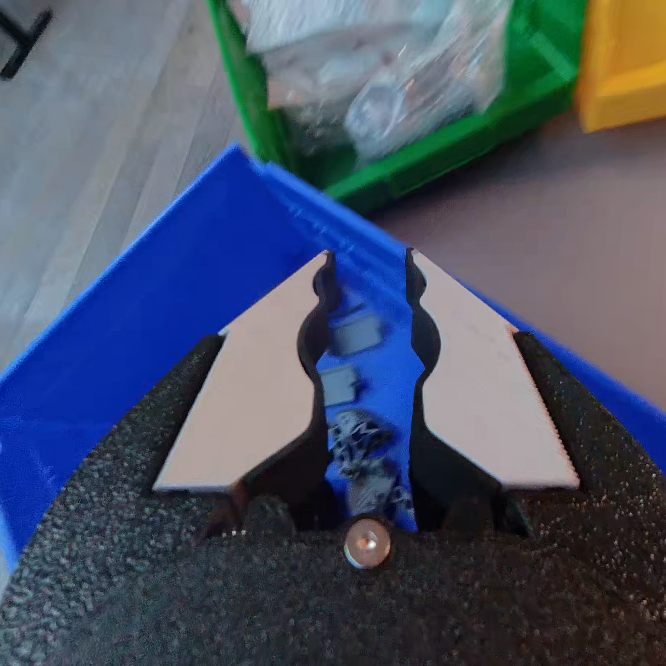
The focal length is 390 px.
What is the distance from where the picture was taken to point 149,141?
1.66 m

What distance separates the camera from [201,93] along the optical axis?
64.98 inches

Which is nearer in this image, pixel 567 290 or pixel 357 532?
pixel 357 532

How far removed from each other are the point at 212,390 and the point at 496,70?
247 mm

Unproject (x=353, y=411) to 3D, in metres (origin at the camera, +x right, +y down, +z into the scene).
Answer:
(0.016, 0.049, 0.257)

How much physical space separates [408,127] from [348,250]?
0.296 ft

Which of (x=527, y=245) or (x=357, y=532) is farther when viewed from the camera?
(x=527, y=245)

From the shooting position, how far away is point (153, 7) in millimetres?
2074

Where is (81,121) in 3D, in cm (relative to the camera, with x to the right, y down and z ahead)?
(-116.8, -101.3, 191.5)

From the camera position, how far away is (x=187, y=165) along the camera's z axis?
152.4 cm

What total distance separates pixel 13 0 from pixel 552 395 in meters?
4.27

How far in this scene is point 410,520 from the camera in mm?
228

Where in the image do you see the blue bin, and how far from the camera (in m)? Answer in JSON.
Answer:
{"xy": [156, 310], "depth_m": 0.270}

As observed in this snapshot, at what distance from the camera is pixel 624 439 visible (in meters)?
0.07

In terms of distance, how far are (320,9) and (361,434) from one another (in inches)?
12.56

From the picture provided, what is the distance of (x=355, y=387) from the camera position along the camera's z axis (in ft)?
0.87

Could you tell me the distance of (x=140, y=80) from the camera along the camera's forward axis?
1859mm

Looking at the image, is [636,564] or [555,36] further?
[555,36]
